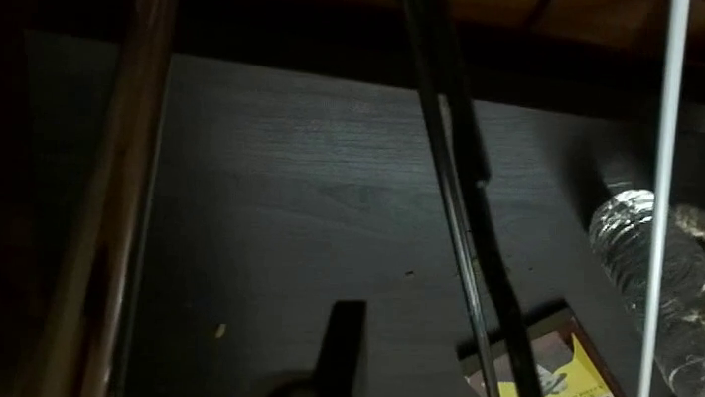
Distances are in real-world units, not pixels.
Now find how far point 561,159 is from point 162,295. Tell me briefly.
299 millimetres
Kindly provide the distance between the dark desk near 290,154 and the yellow-and-white book near 568,392. Answer in a sentence.
The distance is about 353 millimetres.
Which one's nearer, point 516,155 or the yellow-and-white book near 568,392? Tell me briefly.
Point 516,155, it seems.
